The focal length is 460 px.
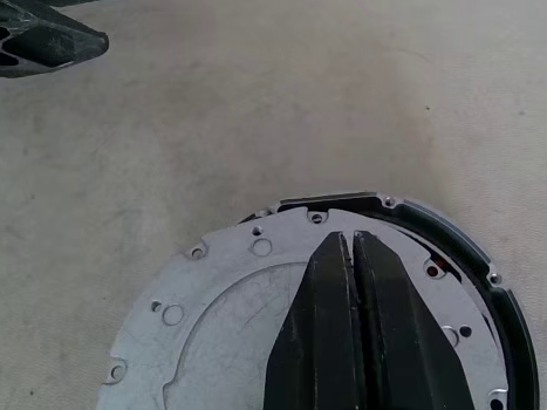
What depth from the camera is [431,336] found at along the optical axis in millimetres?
67

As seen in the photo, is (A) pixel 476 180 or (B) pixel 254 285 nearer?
(B) pixel 254 285

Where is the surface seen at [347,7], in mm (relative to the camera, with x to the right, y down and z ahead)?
(30, -80, 180)

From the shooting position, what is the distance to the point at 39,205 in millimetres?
165

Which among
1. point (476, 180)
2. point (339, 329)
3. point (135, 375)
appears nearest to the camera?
point (339, 329)

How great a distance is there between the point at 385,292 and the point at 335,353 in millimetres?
14

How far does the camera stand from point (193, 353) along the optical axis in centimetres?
9.3

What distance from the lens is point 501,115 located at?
15.2 centimetres

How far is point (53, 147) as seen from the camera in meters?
0.174

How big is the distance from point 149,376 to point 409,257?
0.192ft

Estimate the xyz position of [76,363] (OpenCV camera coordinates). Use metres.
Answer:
(-0.057, 0.046, 0.139)

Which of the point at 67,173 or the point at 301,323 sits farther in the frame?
the point at 67,173

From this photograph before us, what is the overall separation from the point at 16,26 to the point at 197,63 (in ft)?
0.260

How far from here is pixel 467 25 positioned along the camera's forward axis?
0.169m

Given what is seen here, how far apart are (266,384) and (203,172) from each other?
10.3 centimetres

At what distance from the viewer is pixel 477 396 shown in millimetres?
85

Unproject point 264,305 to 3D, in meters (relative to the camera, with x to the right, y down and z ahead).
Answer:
(-0.002, 0.021, 0.096)

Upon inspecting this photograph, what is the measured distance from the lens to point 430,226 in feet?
0.376

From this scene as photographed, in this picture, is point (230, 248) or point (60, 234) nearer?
point (230, 248)

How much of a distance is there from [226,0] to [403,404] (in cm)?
17.8

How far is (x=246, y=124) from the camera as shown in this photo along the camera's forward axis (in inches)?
6.50

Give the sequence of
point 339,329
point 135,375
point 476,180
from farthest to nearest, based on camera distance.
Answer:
1. point 476,180
2. point 135,375
3. point 339,329

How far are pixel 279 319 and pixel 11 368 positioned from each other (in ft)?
0.314
